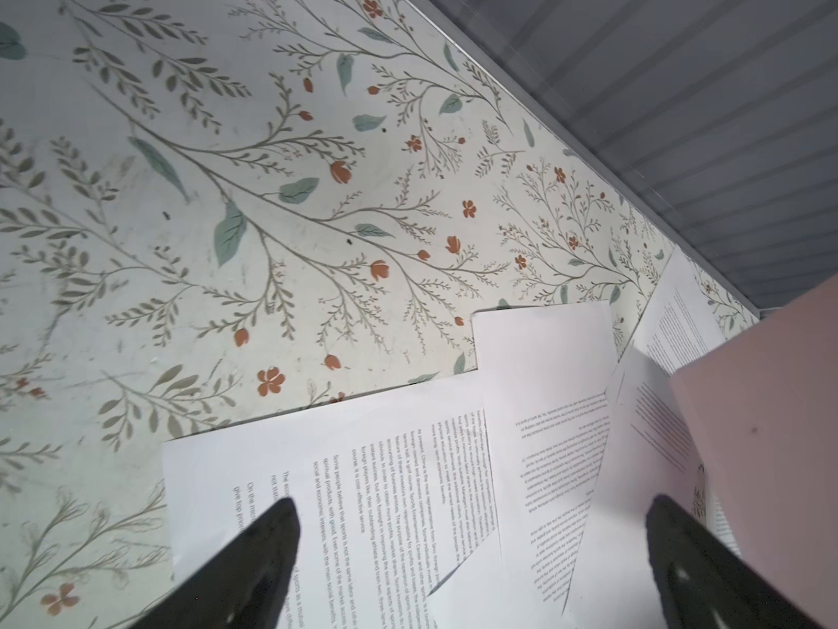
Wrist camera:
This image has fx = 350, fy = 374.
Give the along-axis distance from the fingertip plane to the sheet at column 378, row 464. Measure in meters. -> Roughly 0.125m.
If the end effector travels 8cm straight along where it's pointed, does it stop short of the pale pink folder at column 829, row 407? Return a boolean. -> True
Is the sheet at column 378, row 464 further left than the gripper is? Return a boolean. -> True
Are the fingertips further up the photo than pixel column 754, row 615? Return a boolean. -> True.
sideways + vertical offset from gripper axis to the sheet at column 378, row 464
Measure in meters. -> The alignment correction needed for the sheet at column 378, row 464 in the tool frame is 0.066m to the left and 0.119m down.
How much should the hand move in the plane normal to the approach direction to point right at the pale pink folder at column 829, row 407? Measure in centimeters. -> The gripper should go 23.9cm to the right and 6.8cm down.
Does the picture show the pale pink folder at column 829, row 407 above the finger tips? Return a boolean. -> True.
